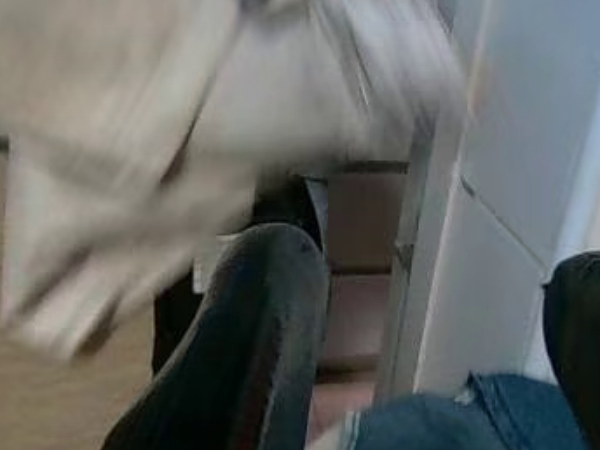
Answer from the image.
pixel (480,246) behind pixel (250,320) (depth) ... 319 mm
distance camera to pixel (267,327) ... 73 mm
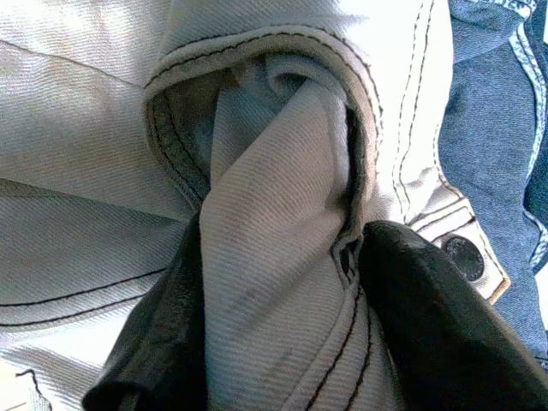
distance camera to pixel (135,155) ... 89 mm
